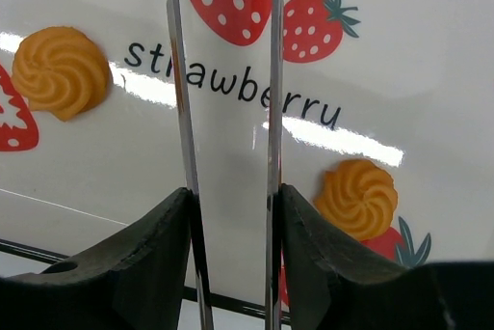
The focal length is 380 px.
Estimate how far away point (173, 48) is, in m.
0.179
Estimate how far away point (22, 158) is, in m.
0.180
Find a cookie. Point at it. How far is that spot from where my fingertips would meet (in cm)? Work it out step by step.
Where the fingertips would meet: pixel (236, 194), depth ≈ 14.9 cm
Cookie: pixel (60, 69), depth ≈ 16.4 cm
Ahead = object depth - fingertip depth = 16.4 - 14.9 = 1.5 cm
Right of the fingertips ≈ -7.7 cm
Down from the fingertips ≈ -5.2 cm
Distance = sqrt(ahead^2 + right^2 + down^2) = sqrt(1.5^2 + (-7.7)^2 + (-5.2)^2) = 9.4 cm
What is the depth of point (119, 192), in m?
0.186
